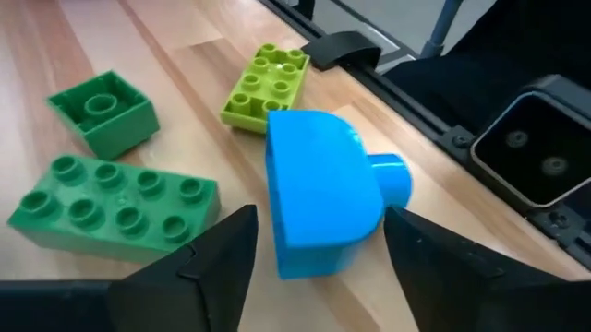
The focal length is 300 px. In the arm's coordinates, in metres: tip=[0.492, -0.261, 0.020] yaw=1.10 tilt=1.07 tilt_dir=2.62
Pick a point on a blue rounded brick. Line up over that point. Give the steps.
Blue rounded brick: pixel (323, 194)
Spot straight below the gripper: (324, 220)
Gap right in the image ≈ -0.002 m
Gap up in the image ≈ 0.004 m
Image right, in the arm's axes = (cos(yaw), sin(yaw)) = (cos(1.10), sin(1.10)) = (0.454, 0.891)
Image up, in the arm's axes = (-sin(yaw), cos(yaw)) = (-0.891, 0.454)
Move = gap right · image right + gap up · image up = -0.002 · (0.454, 0.891) + 0.004 · (-0.891, 0.454) = (-0.004, 0.000) m
New position = tip + move = (0.492, -0.261) + (-0.004, 0.000) = (0.488, -0.261) m
Distance to move = √((-0.004)² + 0.000²) = 0.004 m
Lined up before the move (within 0.02 m)? 0.004 < 0.02, so yes
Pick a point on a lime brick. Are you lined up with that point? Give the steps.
Lime brick: pixel (266, 83)
Spot straight below the gripper: (324, 220)
Gap right in the image ≈ -0.027 m
Gap up in the image ≈ 0.083 m
Image right, in the arm's axes = (cos(yaw), sin(yaw)) = (cos(1.10), sin(1.10)) = (0.454, 0.891)
Image up, in the arm's axes = (-sin(yaw), cos(yaw)) = (-0.891, 0.454)
Move = gap right · image right + gap up · image up = -0.027 · (0.454, 0.891) + 0.083 · (-0.891, 0.454) = (-0.086, 0.014) m
New position = tip + move = (0.492, -0.261) + (-0.086, 0.014) = (0.406, -0.247) m
Distance to move = √((-0.086)² + 0.014²) = 0.087 m
Lined up (within 0.02 m)? 0.087 ≥ 0.02, so no
